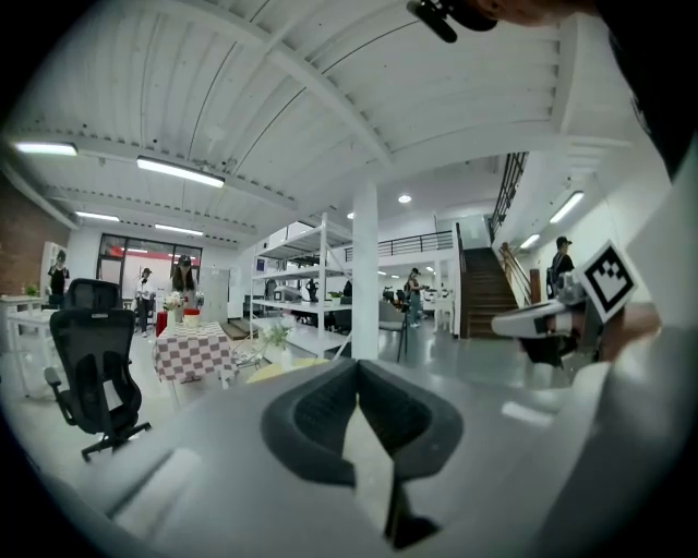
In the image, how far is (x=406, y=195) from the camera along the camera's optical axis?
20.353 feet

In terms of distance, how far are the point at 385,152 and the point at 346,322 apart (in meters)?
2.191

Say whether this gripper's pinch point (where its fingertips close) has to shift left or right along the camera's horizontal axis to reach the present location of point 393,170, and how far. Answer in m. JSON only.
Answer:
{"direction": "right", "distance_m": 0.495}

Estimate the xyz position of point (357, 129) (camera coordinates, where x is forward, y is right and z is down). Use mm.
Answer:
(1220, 53, -1385)

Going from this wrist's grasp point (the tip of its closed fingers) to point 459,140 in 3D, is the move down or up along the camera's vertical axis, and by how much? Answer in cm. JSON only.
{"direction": "up", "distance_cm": 153.3}

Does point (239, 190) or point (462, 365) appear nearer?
point (462, 365)

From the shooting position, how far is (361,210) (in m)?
1.923

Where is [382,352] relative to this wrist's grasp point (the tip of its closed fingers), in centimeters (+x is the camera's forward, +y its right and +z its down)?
(220.2, 45.3, 107.3)

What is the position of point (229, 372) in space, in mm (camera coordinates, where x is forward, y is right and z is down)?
(1156, -1094, 853)

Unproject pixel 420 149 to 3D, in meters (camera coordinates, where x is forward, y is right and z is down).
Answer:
(1.522, 0.790, -1.469)

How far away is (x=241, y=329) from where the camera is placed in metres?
3.801

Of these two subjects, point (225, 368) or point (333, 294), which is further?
point (333, 294)

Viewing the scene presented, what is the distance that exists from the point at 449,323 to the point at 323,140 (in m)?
4.002

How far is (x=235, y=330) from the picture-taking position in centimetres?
370.8

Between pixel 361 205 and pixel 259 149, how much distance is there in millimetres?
1484

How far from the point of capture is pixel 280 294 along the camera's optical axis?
7.371ft

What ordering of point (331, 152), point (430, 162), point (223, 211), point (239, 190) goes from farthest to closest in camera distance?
1. point (223, 211)
2. point (239, 190)
3. point (331, 152)
4. point (430, 162)

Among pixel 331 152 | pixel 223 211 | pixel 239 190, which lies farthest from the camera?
pixel 223 211

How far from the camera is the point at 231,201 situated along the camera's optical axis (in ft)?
8.554

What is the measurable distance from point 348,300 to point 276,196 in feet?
7.124

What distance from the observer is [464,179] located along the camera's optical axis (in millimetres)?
5236

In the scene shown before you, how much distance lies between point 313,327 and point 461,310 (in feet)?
8.878

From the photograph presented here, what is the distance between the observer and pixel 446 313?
3610 millimetres

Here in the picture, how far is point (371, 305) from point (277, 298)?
1.398 metres

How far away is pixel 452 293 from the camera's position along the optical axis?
131.12 inches

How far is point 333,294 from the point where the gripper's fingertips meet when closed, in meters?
1.778

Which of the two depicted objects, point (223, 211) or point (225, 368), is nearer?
point (225, 368)
